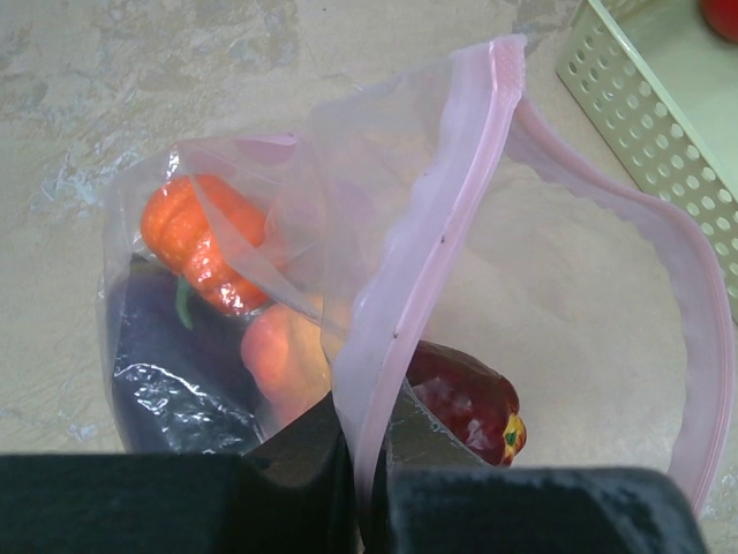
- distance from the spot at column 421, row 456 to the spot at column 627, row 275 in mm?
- About 300 millimeters
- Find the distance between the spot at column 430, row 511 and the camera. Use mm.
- About 31 millimeters
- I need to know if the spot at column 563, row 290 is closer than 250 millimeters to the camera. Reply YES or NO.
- NO
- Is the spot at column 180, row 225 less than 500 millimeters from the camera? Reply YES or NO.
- YES
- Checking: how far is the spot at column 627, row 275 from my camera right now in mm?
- About 324 millimeters
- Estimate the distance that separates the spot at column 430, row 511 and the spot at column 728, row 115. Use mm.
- About 412 millimeters
